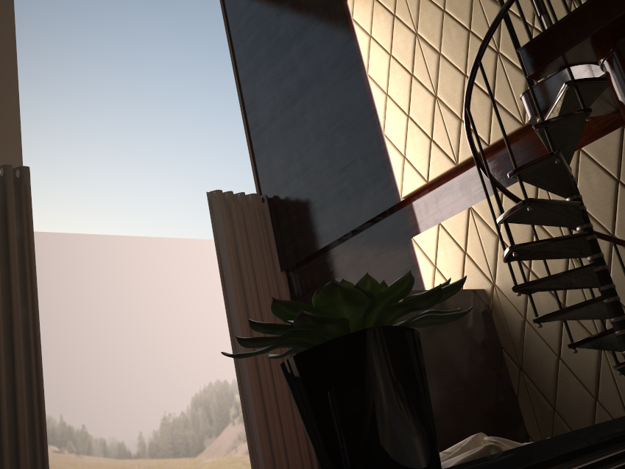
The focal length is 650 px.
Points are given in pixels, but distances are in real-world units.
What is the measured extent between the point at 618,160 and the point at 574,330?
1.07 metres

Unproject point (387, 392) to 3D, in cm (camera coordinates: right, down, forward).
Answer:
(7, 14, 58)

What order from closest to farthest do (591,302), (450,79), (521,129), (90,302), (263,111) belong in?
(591,302)
(521,129)
(450,79)
(90,302)
(263,111)

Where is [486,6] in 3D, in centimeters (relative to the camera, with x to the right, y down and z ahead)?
(125, -164, 463)

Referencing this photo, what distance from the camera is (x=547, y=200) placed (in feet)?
10.7

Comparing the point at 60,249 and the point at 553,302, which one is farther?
the point at 60,249

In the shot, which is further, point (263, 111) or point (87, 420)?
point (263, 111)

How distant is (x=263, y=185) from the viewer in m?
6.77

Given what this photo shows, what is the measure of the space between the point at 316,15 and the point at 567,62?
3589mm

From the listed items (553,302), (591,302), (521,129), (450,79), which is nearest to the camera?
(591,302)

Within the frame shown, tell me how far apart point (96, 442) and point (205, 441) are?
101 cm

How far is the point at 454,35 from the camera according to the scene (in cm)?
484

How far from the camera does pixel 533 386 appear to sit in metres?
4.22

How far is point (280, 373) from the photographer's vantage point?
238 inches

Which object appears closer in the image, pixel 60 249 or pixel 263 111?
pixel 60 249

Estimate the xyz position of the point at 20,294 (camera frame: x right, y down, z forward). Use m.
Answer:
(-2.16, 0.45, 4.94)

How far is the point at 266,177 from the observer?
22.1 ft

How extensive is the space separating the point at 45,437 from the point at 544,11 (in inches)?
164

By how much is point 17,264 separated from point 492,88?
3714mm

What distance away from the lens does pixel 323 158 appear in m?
6.04

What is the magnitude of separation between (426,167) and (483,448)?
407 cm

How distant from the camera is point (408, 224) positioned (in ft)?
17.3

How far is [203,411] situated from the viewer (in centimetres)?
622
